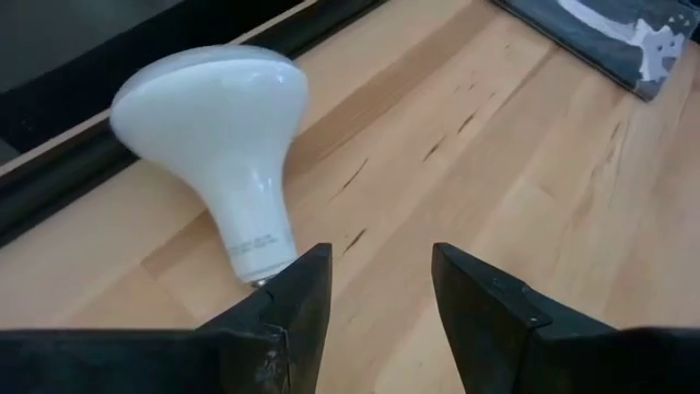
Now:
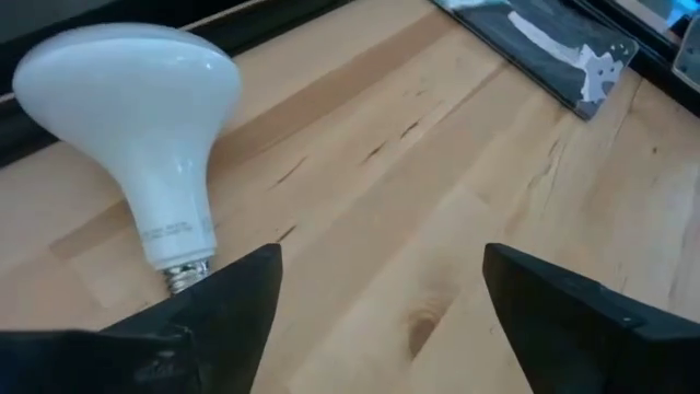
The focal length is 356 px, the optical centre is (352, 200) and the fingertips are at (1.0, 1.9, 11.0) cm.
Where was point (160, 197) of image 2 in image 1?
[244, 212]
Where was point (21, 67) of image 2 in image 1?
[117, 102]
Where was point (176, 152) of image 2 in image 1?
[256, 168]
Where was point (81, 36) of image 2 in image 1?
[167, 66]
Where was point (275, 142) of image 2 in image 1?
[336, 146]
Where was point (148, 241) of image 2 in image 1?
[235, 255]
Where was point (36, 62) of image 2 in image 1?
[130, 97]
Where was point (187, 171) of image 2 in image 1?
[267, 186]
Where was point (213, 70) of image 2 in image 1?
[285, 82]
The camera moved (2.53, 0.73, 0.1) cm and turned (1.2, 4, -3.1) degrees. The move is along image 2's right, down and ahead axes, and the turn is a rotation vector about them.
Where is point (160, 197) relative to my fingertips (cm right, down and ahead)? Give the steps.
In image 1: (244, 212)
Lens distortion: small
With the camera's turn undone = (244, 212) rotated by (-1.2, -4, 3.1) degrees = (215, 213)
Disparity in x = 215 − 160 = 55 px
Pixels from centre = 215 − 352 = -137 px
Depth = (focal length × move right − pixels from centre × move ahead) / disparity = (356 × 2.53 − (-137) × 0.1) / 55 = (900.68 − (-13.7)) / 55 = 914.38 / 55 = 16.6 cm
Right of the camera ≈ -9.1 cm
Down from the camera ≈ -0.1 cm
Offset = (right, down, depth) − fingertips = (-9.1, -0.1, 16.6) − (1.0, 1.9, 11.0) = (-10.1, -2.0, 5.6) cm
Between the fingers? no
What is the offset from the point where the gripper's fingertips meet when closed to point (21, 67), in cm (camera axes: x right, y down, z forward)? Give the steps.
In image 1: (117, 102)
Lens distortion: small
With the camera's turn undone = (117, 102) rotated by (-1.2, -4, 3.1) degrees = (87, 92)
Disparity in x = 87 − 21 = 66 px
Pixels from centre = 87 − 352 = -265 px
Depth = (focal length × move right − pixels from centre × move ahead) / disparity = (356 × 2.53 − (-265) × 0.1) / 66 = (900.68 − (-26.5)) / 66 = 927.18 / 66 = 14.0 cm
Right of the camera ≈ -13.2 cm
Down from the camera ≈ -5.3 cm
Offset = (right, down, depth) − fingertips = (-13.2, -5.3, 14.0) − (1.0, 1.9, 11.0) = (-14.2, -7.2, 3.0) cm
Between the fingers? no
